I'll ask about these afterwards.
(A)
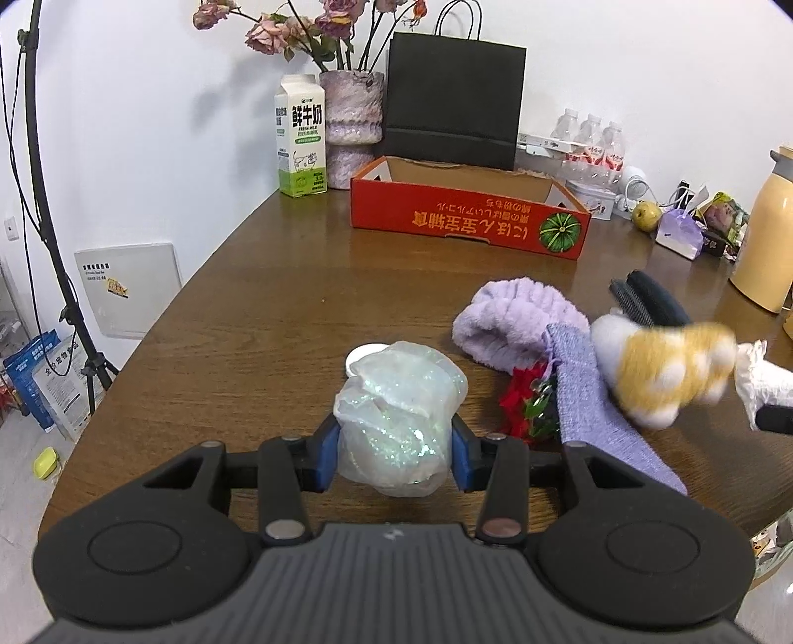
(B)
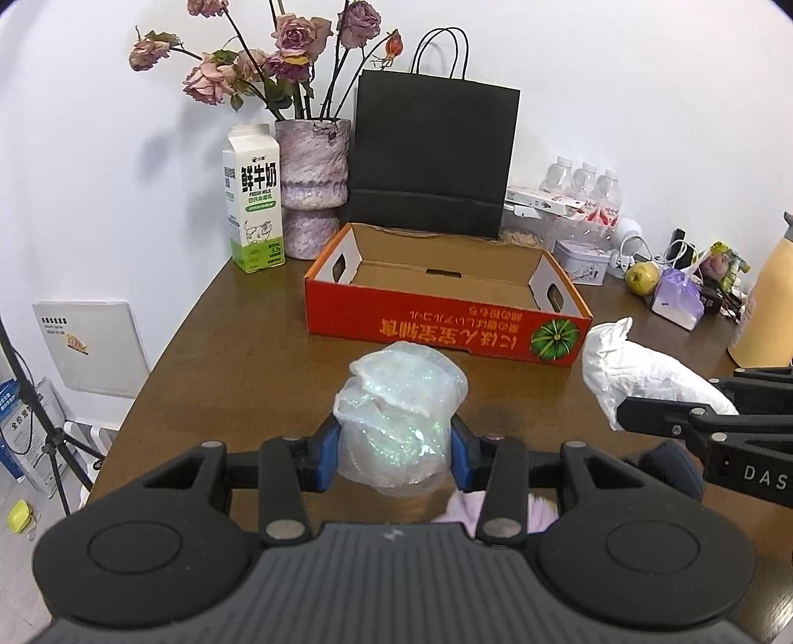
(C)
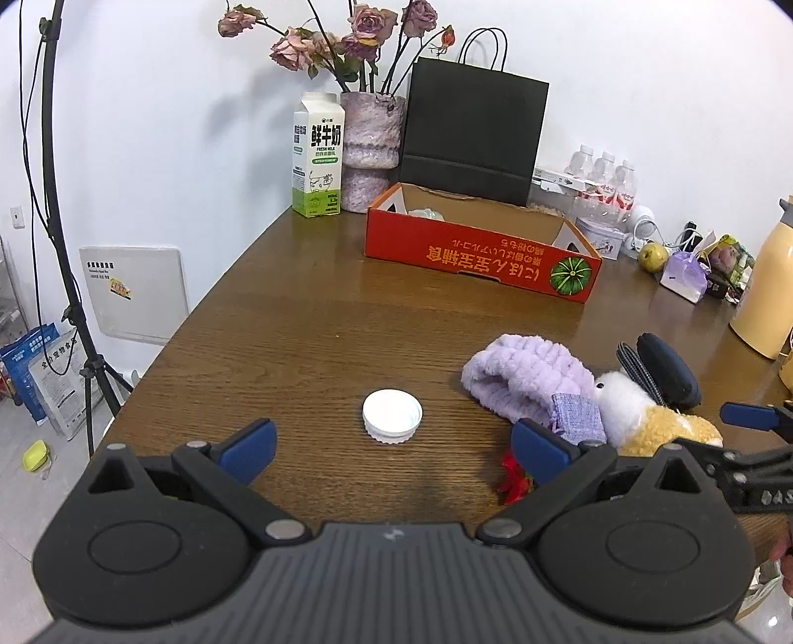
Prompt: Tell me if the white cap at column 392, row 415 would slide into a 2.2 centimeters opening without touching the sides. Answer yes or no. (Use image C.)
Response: no

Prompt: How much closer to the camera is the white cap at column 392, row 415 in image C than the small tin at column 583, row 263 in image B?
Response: 37 centimeters

